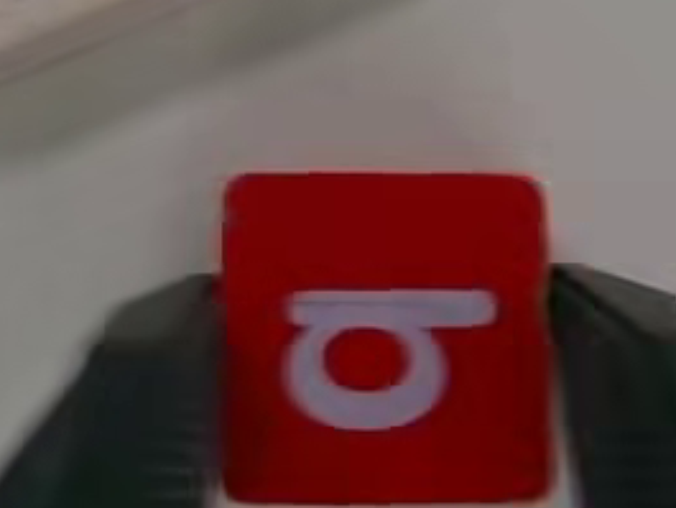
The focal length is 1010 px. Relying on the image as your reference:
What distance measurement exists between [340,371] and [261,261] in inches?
0.50

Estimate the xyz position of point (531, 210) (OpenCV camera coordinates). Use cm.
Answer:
(1.9, -0.4, 9.7)

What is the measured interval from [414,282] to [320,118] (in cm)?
2.4

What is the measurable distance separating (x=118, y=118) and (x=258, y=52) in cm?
1.7

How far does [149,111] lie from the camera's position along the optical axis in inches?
4.26

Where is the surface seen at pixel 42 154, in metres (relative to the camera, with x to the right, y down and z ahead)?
(-0.032, -0.011, 0.108)

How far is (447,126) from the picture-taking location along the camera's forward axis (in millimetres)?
109

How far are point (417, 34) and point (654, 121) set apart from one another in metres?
0.028

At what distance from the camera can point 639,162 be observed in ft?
0.360

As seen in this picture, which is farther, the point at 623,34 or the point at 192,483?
the point at 623,34

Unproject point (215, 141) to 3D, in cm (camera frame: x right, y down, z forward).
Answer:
(-1.3, -1.2, 10.9)

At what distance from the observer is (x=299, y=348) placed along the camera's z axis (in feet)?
0.311

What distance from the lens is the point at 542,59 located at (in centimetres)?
10.9

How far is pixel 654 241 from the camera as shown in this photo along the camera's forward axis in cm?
10.9

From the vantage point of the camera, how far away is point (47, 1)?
0.098 metres

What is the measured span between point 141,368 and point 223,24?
46mm

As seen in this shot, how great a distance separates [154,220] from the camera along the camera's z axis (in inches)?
4.28

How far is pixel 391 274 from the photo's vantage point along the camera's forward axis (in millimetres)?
95

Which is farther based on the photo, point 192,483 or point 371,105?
point 371,105
